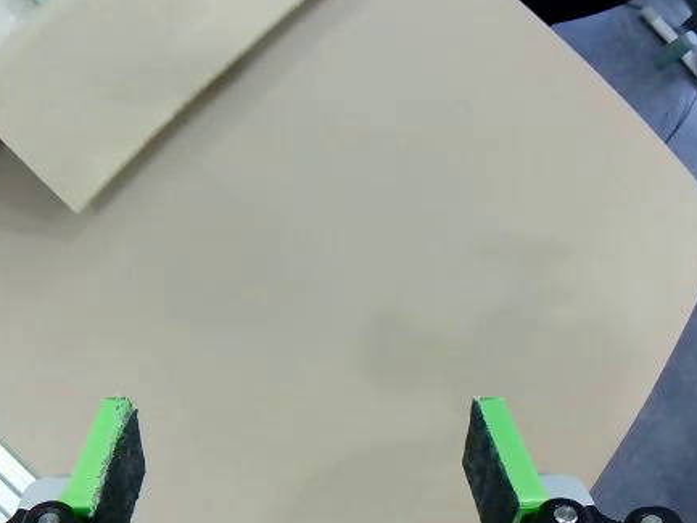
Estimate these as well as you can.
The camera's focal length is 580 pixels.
Ranking the spot at pixel <74, 510> and the desk at <441, 271> by depth, the farther comes out as the desk at <441, 271>.
Depth-wise, of the spot at pixel <237, 108> and the spot at pixel <636, 105>, the nearer is the spot at pixel <237, 108>.
The distance between the lens and the spot at pixel <248, 68> is 45.2cm.
Comparing how far the spot at pixel <5, 7> and the spot at pixel <41, 71> are from the camera, the farther is the spot at pixel <5, 7>.
The spot at pixel <359, 76> lies at roughly 47.3cm from the camera.
The estimated distance from the desk at <441, 271> to the spot at pixel <636, 105> is 151.9cm.
The distance separating the spot at pixel <237, 108> and the spot at pixel <41, 71> is roughly 16.0cm.
